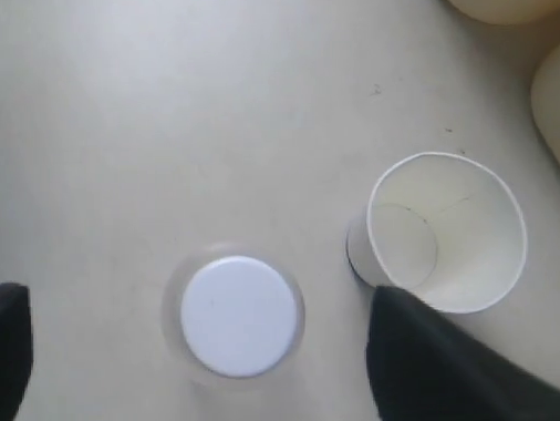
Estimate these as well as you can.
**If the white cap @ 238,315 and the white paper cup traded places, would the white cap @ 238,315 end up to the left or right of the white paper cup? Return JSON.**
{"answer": "right"}

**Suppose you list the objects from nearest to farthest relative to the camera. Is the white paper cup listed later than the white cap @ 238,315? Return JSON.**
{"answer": "yes"}

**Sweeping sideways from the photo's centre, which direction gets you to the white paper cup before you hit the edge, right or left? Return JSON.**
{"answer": "right"}

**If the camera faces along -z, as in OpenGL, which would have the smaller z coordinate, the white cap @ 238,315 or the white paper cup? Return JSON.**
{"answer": "the white paper cup"}

